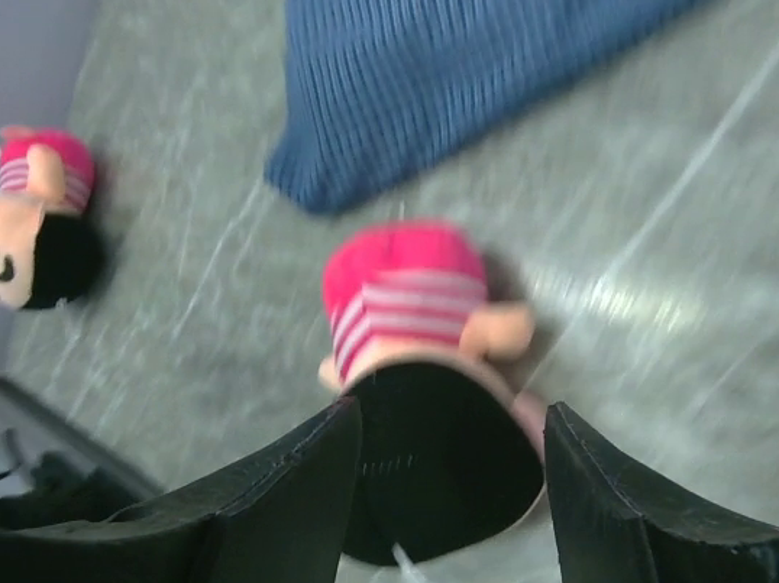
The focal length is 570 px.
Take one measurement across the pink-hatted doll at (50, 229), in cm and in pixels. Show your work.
Actual size ≈ 17.2 cm
Edge pixels: (50, 129), (50, 307)
Size in pixels = 307 - 129 = 178 px
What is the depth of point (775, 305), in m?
0.247
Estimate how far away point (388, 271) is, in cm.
27.8
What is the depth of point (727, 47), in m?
0.271
